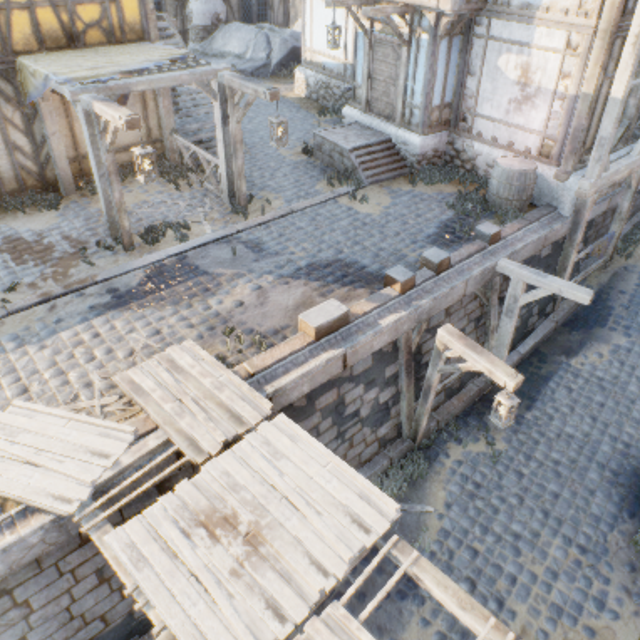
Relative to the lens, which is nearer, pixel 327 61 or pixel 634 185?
pixel 634 185

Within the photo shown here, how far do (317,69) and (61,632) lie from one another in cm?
1752

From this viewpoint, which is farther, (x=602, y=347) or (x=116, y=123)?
(x=602, y=347)

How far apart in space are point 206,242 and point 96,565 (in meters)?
6.10

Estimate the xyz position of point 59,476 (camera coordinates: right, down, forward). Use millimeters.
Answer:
(-3010, 1791, 6501)

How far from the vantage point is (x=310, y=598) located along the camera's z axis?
17.6 feet

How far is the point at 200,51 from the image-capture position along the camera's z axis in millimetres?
23208

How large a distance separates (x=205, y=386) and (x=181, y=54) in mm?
7746

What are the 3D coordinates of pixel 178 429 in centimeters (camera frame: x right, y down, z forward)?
(-176, 135, 692)

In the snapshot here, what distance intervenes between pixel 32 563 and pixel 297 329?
462 centimetres

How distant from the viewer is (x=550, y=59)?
439 inches

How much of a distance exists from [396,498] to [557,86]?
30.6ft

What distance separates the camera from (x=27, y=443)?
22.7ft

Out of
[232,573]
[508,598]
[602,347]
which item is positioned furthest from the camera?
[602,347]

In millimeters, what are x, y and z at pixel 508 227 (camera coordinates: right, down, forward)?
(4137, -2057, 11452)

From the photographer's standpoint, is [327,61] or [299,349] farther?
[327,61]

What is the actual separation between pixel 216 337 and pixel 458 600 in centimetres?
512

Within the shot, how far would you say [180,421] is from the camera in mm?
7069

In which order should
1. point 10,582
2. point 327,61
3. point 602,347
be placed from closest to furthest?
point 10,582, point 602,347, point 327,61

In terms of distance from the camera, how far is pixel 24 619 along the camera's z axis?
6.75 m

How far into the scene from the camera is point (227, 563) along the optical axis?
5.60m

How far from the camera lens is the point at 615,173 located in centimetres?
1190

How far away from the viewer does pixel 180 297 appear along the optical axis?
960 centimetres
